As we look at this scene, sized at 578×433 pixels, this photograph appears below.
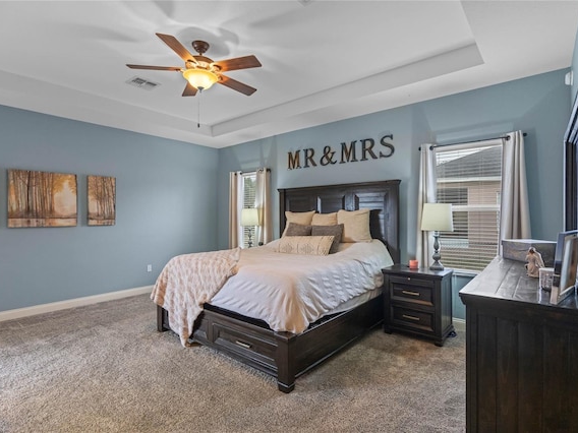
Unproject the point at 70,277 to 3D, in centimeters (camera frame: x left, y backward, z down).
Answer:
(316, -456, 89)

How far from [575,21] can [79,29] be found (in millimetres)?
3921

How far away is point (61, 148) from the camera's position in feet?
14.7

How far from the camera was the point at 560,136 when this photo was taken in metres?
2.98

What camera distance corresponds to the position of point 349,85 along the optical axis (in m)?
3.80

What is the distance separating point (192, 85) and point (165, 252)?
3575 millimetres

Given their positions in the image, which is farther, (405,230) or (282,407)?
(405,230)

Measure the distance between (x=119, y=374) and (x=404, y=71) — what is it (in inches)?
158

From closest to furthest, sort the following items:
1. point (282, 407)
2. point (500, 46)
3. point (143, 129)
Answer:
point (282, 407) < point (500, 46) < point (143, 129)

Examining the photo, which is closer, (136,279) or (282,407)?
(282,407)

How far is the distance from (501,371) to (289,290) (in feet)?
4.61

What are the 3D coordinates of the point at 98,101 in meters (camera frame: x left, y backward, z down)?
(2.55, -4.19, -1.54)

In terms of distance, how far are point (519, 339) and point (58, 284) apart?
17.4 ft

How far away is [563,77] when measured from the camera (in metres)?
2.96

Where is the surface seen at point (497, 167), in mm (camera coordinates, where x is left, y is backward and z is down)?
(-2307, -3374, -548)

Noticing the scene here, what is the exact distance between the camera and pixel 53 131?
440 cm

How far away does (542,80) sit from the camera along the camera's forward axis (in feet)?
10.0

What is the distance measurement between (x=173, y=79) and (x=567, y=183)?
12.9 feet

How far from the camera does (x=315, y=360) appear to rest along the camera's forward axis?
8.50 ft

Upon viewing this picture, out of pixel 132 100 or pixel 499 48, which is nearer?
pixel 499 48

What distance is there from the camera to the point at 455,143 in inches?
140

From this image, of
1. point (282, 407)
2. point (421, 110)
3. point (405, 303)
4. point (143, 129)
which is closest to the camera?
point (282, 407)

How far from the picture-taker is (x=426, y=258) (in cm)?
369
